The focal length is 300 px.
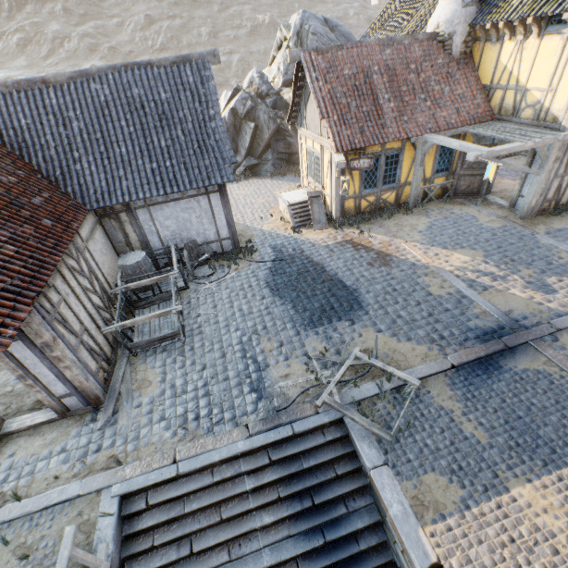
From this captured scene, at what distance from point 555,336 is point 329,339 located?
204 inches

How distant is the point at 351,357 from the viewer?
269 inches

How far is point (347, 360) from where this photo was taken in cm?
678

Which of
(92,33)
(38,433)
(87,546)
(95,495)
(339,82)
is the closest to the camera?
(87,546)

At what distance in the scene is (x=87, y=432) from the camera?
20.4 ft

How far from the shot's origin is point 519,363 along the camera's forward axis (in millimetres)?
6530

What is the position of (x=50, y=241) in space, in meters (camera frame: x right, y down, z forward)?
(-5.08, -0.91, 6.38)

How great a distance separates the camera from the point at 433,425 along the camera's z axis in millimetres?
5670

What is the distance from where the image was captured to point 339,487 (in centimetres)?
561

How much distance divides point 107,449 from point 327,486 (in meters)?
4.44

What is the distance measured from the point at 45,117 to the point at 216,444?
9.90m

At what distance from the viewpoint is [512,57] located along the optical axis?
1037 cm

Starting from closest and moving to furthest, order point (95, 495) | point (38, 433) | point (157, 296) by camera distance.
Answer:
point (95, 495) < point (38, 433) < point (157, 296)

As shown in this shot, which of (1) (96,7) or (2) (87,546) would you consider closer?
(2) (87,546)

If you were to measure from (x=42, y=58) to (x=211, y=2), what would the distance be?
1533 inches

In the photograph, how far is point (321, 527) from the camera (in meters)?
5.42

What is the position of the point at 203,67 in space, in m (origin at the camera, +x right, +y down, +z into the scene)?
(-2.46, -6.60, 9.12)

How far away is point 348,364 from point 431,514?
2862 millimetres

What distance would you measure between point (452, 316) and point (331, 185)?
22.0ft

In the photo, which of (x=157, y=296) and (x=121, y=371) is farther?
(x=157, y=296)

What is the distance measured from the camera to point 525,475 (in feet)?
16.1

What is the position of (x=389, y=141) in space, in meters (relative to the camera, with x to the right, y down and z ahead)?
(3.78, -5.10, 10.70)

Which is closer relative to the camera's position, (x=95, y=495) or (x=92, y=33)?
(x=95, y=495)
